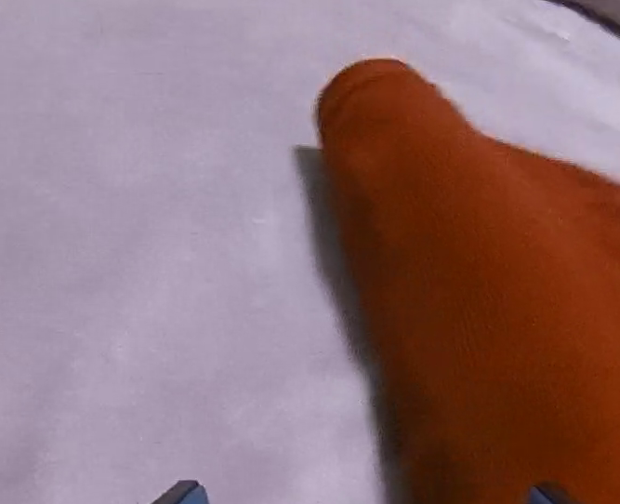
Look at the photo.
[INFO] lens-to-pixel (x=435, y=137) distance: 27.5 cm
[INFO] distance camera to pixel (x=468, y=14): 59.3 cm
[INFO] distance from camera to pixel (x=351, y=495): 21.4 cm
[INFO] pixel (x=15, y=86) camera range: 30.6 cm
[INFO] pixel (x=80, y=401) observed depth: 20.5 cm
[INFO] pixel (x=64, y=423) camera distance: 19.7 cm
